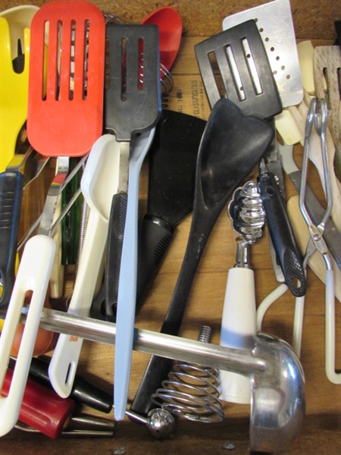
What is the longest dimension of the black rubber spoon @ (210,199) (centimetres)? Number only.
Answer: 30.0
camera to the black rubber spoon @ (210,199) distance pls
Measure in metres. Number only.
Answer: 0.466
